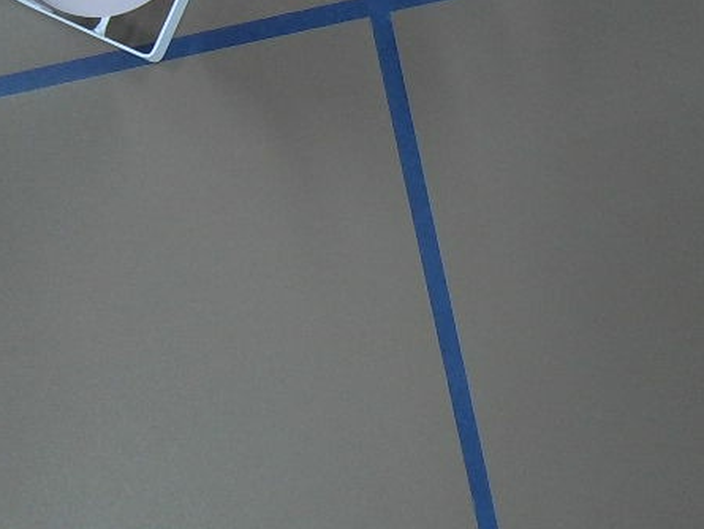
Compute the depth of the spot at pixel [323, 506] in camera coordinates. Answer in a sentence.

From the lens, the spot at pixel [323, 506] is about 38.1 cm away.

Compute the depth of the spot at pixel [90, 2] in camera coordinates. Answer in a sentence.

From the lens, the spot at pixel [90, 2] is about 26.2 cm away.

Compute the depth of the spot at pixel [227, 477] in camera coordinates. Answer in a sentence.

From the lens, the spot at pixel [227, 477] is about 38.0 cm away.

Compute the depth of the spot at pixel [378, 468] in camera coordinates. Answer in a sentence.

From the lens, the spot at pixel [378, 468] is about 37.8 cm away.

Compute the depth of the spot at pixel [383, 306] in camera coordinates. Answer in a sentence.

From the lens, the spot at pixel [383, 306] is about 36.9 cm away.

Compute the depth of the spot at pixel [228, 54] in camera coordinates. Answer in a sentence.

From the lens, the spot at pixel [228, 54] is about 35.8 cm away.

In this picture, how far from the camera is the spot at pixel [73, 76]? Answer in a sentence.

The distance from the camera to the spot at pixel [73, 76] is 36.0 cm.

